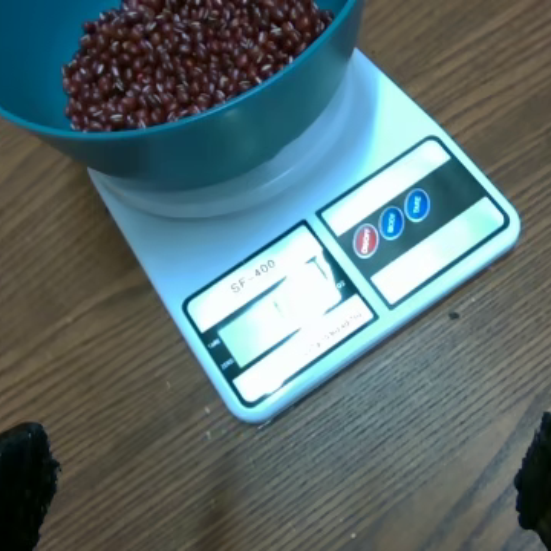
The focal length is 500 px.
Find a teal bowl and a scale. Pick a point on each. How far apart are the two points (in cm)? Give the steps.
Teal bowl: pixel (14, 37), depth ~ 21.7 cm
Scale: pixel (297, 257), depth ~ 22.2 cm
Gap across the image ~ 15.8 cm
Depth gap = 22.2 - 21.7 = 0.5 cm
Total distance = sqrt(gap across the image**2 + depth gap**2) = sqrt(15.8**2 + 0.5**2) = 15.8 cm
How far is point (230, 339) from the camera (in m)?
0.215
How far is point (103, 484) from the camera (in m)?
0.218
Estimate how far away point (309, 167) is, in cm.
22.8
